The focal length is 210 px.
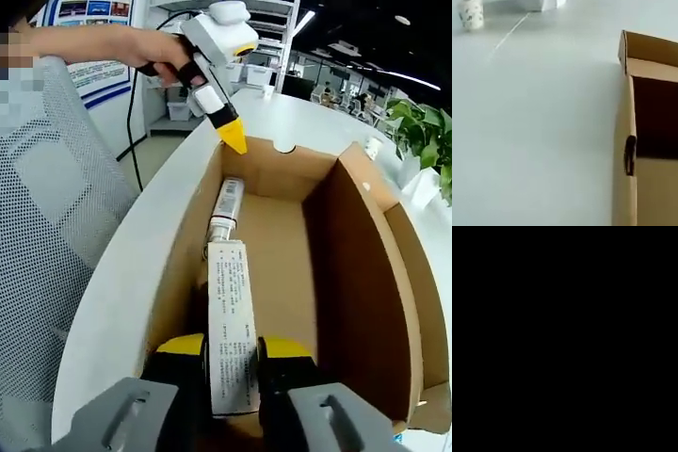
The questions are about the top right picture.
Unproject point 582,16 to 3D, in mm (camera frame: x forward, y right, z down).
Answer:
(467, 29, -230)

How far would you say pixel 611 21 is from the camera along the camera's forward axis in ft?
1.47

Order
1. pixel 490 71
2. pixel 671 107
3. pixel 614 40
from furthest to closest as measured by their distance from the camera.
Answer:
pixel 614 40 > pixel 490 71 > pixel 671 107

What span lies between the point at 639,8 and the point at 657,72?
0.38 m

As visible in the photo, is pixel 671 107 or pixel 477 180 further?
pixel 477 180

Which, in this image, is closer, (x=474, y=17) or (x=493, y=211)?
(x=493, y=211)

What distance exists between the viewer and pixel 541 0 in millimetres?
469

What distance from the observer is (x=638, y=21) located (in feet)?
1.49

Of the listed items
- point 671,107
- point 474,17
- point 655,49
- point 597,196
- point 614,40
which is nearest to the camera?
point 671,107

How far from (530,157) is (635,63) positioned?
18.1cm

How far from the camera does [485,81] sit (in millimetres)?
324

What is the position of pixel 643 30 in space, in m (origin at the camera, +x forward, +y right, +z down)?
(0.421, 0.161, -0.189)

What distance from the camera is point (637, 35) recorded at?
285mm

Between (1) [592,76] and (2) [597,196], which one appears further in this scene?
(1) [592,76]

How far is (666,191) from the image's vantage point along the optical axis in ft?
0.58

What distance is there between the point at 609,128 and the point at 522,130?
4.17 inches

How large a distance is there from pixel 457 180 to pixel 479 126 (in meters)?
0.07

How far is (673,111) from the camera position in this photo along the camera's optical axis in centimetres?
17.4

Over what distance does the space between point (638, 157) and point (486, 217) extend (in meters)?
0.17

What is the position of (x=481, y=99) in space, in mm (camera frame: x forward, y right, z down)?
(297, -126, -23)

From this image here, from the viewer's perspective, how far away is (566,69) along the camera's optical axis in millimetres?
326

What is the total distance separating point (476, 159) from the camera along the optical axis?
231mm

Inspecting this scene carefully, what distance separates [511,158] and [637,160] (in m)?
0.14
